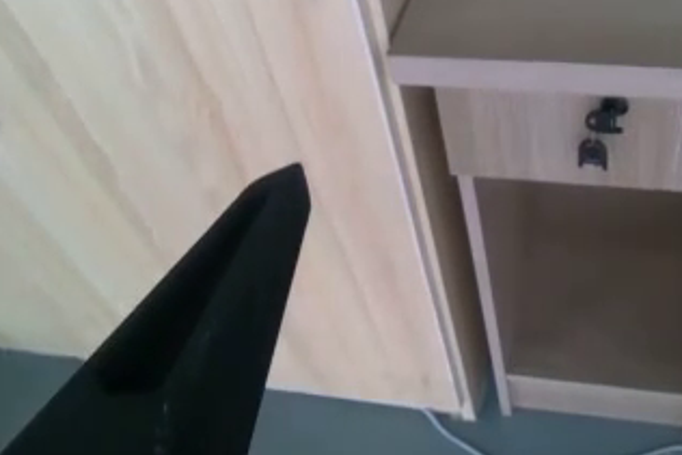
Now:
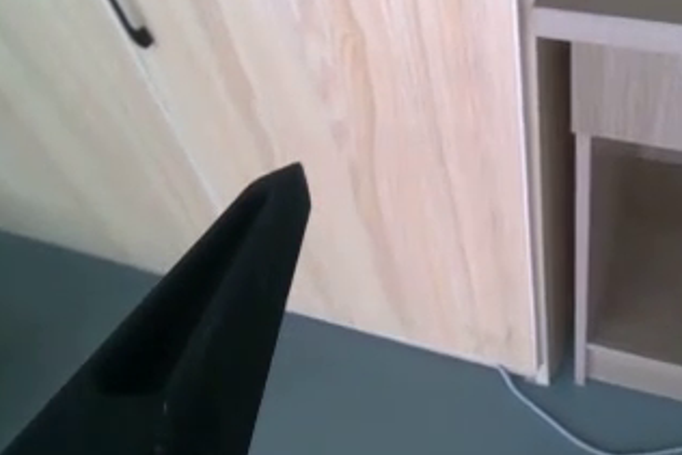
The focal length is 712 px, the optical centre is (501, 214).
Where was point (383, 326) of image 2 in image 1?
[295, 384]
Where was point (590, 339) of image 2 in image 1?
[508, 371]
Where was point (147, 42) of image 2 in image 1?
out of view
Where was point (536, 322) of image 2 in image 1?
[450, 363]
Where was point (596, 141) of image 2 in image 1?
[479, 181]
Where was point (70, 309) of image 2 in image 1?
out of view
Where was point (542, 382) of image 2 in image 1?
[469, 418]
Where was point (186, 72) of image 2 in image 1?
[34, 152]
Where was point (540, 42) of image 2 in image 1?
[403, 89]
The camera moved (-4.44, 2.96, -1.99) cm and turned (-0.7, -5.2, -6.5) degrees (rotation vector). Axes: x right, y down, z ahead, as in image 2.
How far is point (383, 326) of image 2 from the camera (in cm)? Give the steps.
Same point in image 1: (295, 384)
Lens distortion: small
Without the rotation = (295, 384) rotated by (0.7, 5.2, 6.5) degrees = (347, 351)
Disparity in x = 347 − 383 = -36 px
Pixels from centre = 347 − 501 = -154 px
Depth = (focal length × move right − pixels from centre × move ahead) / disparity = (712 × (-4.44) − (-154) × (-1.99)) / (-36) = (-3161.28 − 306.46) / (-36) = -3467.74 / (-36) = 96.3 cm
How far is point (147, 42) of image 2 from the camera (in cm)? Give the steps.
Same point in image 1: out of view, so can't triangulate
Depth by eye ≈ 66.8 cm
